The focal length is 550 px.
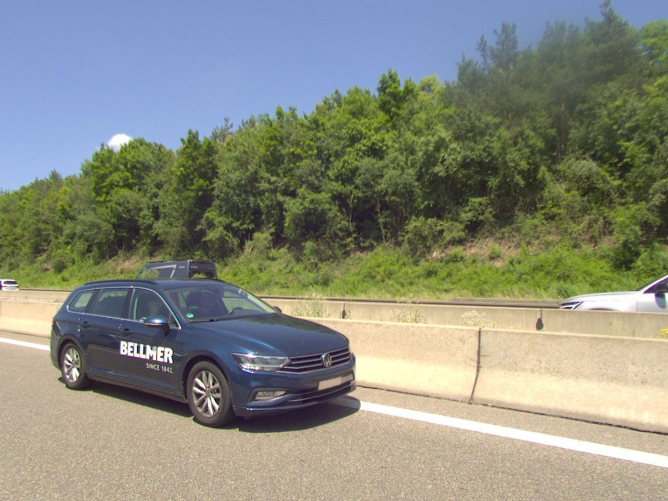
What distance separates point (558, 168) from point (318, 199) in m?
16.8

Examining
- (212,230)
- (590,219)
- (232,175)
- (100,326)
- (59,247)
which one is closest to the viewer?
(100,326)

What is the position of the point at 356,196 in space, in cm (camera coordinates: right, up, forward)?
(169, 408, 4346)

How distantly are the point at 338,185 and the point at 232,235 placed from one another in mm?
14630

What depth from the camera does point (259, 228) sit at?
5865cm

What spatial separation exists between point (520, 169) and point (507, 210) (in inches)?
209

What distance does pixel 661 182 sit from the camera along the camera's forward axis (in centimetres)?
2900

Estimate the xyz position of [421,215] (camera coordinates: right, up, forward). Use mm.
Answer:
(6273, 2447, 40656)

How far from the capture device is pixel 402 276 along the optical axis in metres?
37.8

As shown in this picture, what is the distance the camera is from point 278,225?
51798mm

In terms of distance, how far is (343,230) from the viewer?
44.8m

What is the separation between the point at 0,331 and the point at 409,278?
26.8m

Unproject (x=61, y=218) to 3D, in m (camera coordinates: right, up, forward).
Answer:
(-37.24, 4.27, 72.47)

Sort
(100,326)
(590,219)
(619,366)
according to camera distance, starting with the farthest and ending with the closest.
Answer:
1. (590,219)
2. (100,326)
3. (619,366)

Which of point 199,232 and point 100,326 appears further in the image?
point 199,232

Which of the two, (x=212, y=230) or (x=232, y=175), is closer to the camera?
(x=212, y=230)

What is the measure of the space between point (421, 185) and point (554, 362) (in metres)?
35.6

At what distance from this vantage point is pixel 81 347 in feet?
21.4

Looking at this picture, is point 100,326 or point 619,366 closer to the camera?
point 619,366

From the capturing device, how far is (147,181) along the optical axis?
62.3 m

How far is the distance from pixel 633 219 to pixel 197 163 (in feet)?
123

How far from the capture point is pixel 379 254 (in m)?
41.4

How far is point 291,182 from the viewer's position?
49.4 m
